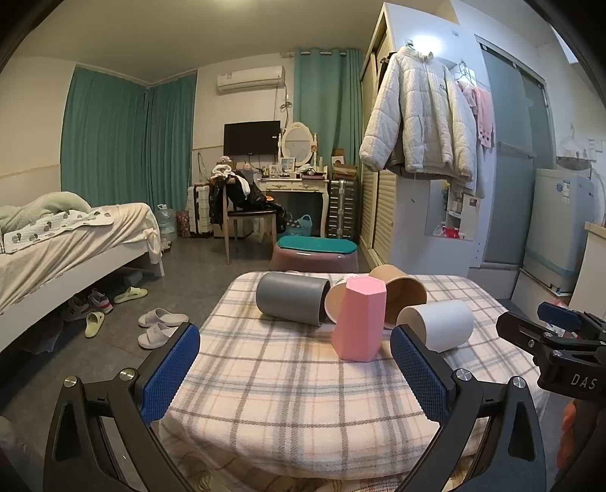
In the picture, if the brown paper cup located at (401, 290) slid a little to the right, would the sideways gap between the brown paper cup located at (401, 290) and the grey cup located at (292, 297) widen?
[A] yes
[B] no
A
At a constant speed, which of the pink faceted cup located at (359, 318) or the brown paper cup located at (401, 290) would the camera reach sooner if heading straight for it?
[A] the brown paper cup
[B] the pink faceted cup
B
To push the grey cup located at (292, 297) closer to the brown paper cup located at (401, 290), which way in the camera image should the gripper shove it, left or right?
[A] right
[B] left
A
If you pull the white cup located at (439, 324) toward the centre of the photo, on which side of it are you, right or left?
[A] right
[B] left
B
